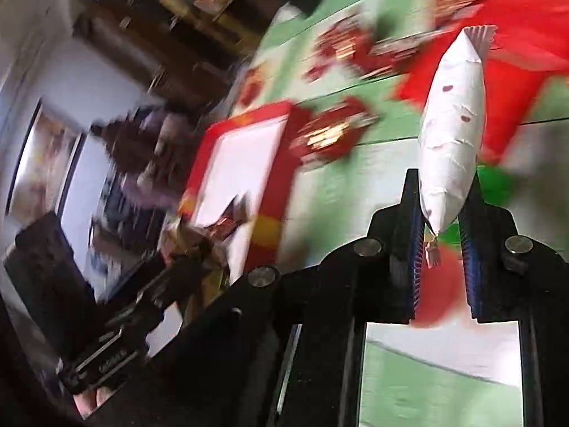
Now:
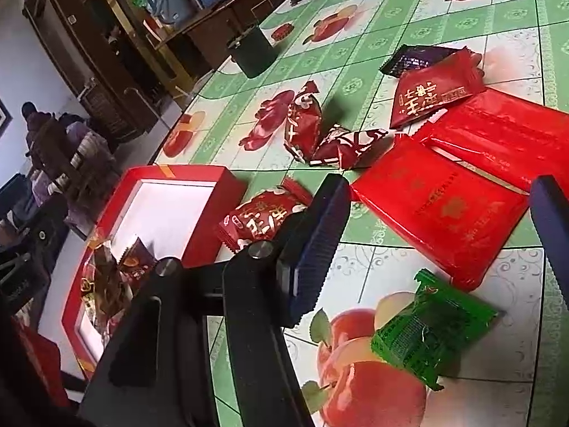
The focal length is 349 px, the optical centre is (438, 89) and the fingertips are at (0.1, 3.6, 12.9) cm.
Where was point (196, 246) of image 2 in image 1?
[275, 175]
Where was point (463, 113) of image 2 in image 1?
[489, 6]
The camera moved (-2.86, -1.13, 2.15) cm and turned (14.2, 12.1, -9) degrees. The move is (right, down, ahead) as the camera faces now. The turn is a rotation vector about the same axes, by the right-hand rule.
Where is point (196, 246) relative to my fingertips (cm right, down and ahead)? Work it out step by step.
In image 1: (275, 175)
Lens distortion: too large to triangulate
Depth by eye ~ 19.8 cm
Right of the camera ~ -18.4 cm
Down from the camera ~ 11.9 cm
From the fingertips = (right, down, depth) - fingertips = (-18.4, 11.9, 19.8) - (0.1, 3.6, 12.9) = (-18.5, 8.3, 6.9) cm
Is that point where the fingertips would close? no
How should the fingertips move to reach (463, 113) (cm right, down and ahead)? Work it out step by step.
In image 1: (489, 6)
Lens distortion: small
Without the rotation = (489, 6) rotated by (-14.2, -12.1, 9) degrees = (420, 97)
Disparity in x = 420 - 463 = -43 px
Pixels from centre = 420 - 438 = -18 px
Depth = (focal length * move right - pixels from centre * move ahead) / disparity = (349 * (-2.86) - (-18) * 2.15) / (-43) = (-998.14 - (-38.7)) / (-43) = -959.44 / (-43) = 22.3 cm
Right of the camera = (x - centre x) * depth / focal length = (463 - 438) * 22.3 / 349 = 1.6 cm
Down from the camera = (y - centre y) * depth / focal length = (113 - 89) * 22.3 / 349 = 1.5 cm
From the fingertips = (right, down, depth) - fingertips = (1.6, 1.5, 22.3) - (0.1, 3.6, 12.9) = (1.5, -2.1, 9.4) cm
Is that point where the fingertips would close? no
